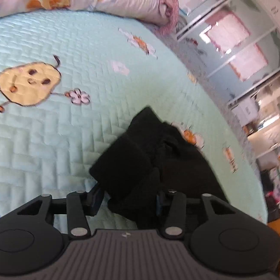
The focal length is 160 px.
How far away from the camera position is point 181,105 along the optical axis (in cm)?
45.0

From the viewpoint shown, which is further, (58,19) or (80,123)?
(58,19)

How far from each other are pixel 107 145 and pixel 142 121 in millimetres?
53

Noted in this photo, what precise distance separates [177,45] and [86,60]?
1.240 m

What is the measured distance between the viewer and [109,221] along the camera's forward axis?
5.80 inches

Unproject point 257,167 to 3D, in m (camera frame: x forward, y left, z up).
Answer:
(1.229, -1.140, -0.246)

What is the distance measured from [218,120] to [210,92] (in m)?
0.386

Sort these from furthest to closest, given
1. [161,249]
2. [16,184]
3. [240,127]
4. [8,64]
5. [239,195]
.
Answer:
[240,127], [239,195], [8,64], [16,184], [161,249]

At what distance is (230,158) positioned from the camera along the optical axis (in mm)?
602

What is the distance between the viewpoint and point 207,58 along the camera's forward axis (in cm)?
194.5

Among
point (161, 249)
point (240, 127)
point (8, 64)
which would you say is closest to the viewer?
point (161, 249)

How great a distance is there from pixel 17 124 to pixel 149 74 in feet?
1.154

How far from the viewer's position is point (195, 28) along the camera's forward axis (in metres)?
1.745

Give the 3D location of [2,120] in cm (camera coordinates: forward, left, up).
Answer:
(11.5, 13.6, 2.1)

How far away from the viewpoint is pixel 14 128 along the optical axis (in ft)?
0.399

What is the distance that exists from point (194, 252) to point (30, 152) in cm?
15.0

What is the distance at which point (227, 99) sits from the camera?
2.188 metres

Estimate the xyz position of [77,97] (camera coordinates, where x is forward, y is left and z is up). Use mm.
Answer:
(199, 84, 58)

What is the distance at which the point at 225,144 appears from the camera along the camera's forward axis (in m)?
0.621

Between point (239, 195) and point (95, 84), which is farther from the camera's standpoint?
point (239, 195)

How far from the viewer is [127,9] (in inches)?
19.85

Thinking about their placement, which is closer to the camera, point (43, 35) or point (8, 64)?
point (8, 64)
